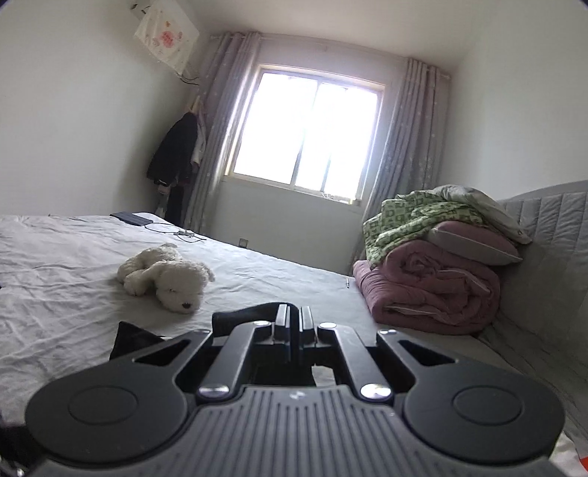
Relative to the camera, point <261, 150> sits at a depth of 2.78 m.
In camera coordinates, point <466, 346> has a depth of 0.71 m.
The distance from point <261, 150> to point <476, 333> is 2.55 m.
